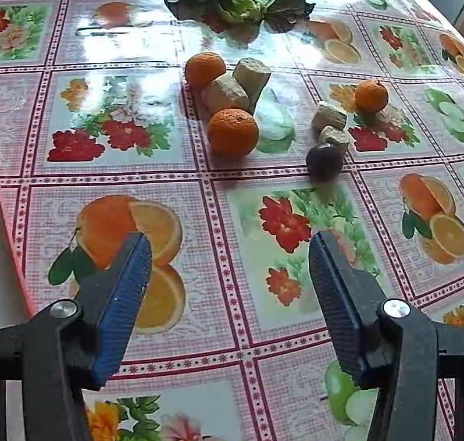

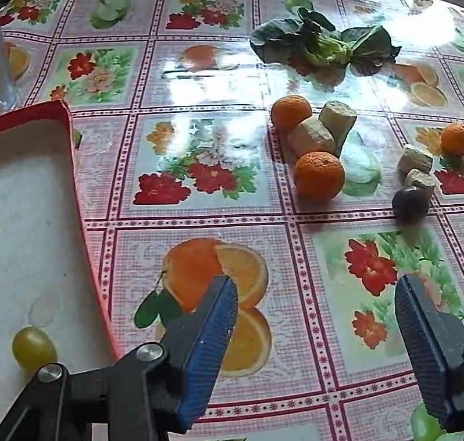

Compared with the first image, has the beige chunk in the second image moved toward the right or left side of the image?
Right.
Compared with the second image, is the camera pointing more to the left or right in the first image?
Right.
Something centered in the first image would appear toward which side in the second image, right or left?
Right.
